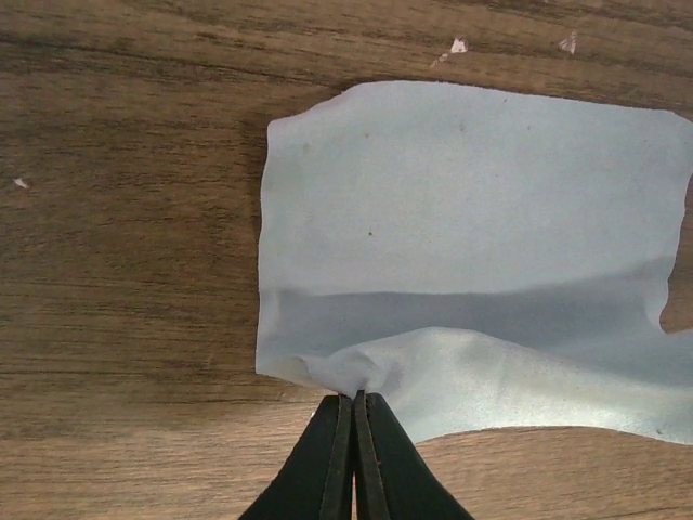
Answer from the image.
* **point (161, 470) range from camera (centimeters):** 12
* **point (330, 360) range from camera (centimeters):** 11
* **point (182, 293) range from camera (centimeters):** 11
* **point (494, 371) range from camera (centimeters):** 12
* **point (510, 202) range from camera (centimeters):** 12
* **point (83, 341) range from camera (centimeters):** 10
